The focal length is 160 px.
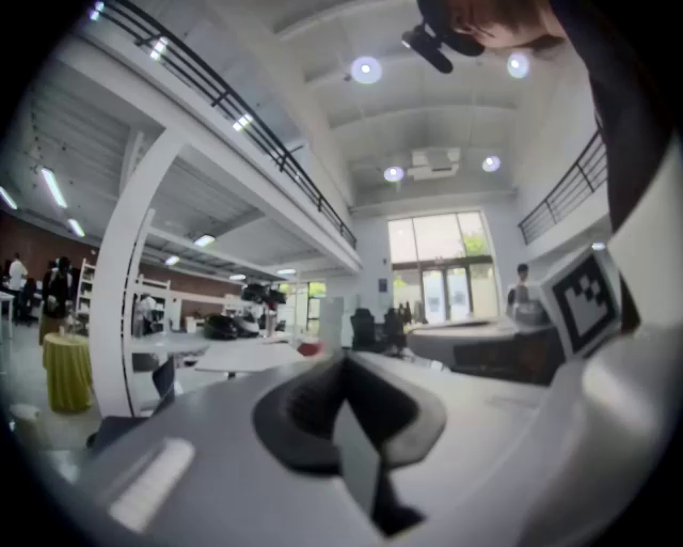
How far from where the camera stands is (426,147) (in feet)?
13.046

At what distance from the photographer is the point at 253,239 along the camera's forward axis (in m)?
3.326

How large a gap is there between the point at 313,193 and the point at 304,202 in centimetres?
109.6

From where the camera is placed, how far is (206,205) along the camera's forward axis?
203.6 centimetres

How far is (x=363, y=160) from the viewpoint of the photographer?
4850mm

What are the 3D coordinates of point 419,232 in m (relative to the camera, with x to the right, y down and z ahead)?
(2.990, -1.647, 5.869)

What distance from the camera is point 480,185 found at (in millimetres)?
4503

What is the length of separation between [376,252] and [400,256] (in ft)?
3.116

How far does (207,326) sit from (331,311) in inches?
169.11

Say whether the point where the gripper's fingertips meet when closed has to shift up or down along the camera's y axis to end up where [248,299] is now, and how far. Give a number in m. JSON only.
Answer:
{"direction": "down", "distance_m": 0.261}

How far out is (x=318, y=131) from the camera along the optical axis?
3463mm

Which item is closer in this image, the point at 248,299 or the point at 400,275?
the point at 248,299

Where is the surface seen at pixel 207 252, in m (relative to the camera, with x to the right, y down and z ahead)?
(-1.260, -0.200, 1.223)

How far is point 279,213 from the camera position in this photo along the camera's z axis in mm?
2106

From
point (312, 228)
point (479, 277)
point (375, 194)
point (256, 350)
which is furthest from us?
point (375, 194)

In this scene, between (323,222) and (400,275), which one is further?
(400,275)

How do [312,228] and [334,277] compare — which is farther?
[334,277]

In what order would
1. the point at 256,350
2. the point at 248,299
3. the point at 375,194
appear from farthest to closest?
the point at 375,194, the point at 248,299, the point at 256,350

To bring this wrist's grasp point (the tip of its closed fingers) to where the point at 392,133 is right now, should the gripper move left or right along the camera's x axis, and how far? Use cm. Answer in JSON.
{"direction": "right", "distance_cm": 142.0}

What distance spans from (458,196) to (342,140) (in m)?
4.462

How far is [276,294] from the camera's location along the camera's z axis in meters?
2.197

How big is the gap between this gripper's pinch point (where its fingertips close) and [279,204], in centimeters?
235.9

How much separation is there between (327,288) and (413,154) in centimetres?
575.7

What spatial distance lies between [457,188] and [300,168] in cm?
554.2

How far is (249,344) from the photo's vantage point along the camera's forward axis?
1366mm

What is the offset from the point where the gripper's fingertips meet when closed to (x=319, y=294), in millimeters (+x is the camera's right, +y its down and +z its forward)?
(-1003, 777, 6436)

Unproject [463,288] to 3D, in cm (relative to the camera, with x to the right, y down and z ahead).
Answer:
(425.5, 52.4, 493.4)
